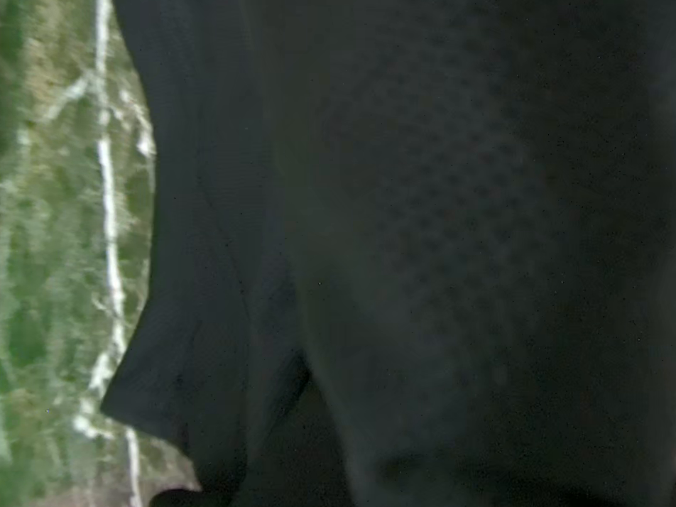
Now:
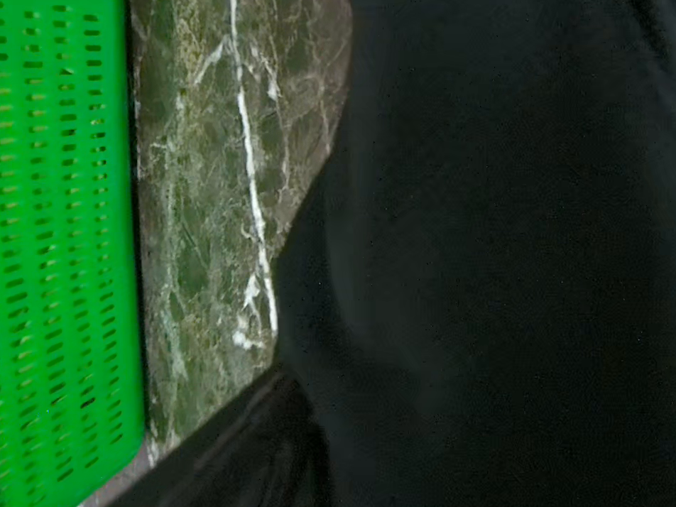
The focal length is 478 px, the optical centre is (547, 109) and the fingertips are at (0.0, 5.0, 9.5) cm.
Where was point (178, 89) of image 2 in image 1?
[23, 120]
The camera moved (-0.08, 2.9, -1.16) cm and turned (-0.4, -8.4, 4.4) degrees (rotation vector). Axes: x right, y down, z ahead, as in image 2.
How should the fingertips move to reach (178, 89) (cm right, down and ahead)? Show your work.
Same point in image 1: (23, 120)
Lens distortion: small
With the camera's turn undone = (23, 120) rotated by (0.4, 8.4, -4.4) degrees = (159, 148)
Disparity in y = 148 - 89 = 59 px
Pixels from centre = 148 - 109 = 39 px
Depth = (focal length * move down - pixels from centre * move ahead) / disparity = (478 * 2.9 - 39 * (-1.16)) / 59 = (1386.2 - (-45.24)) / 59 = 1431.44 / 59 = 24.3 cm
Right of the camera = (x - centre x) * depth / focal length = (178 - 547) * 24.3 / 478 = -18.8 cm
Down from the camera = (y - centre y) * depth / focal length = (89 - 109) * 24.3 / 478 = -1.0 cm
From the fingertips = (right, down, depth) - fingertips = (-18.8, -1.0, 24.3) - (0.0, 5.0, 9.5) = (-18.8, -6.0, 14.8) cm
Would the fingertips close on that exact spot? no
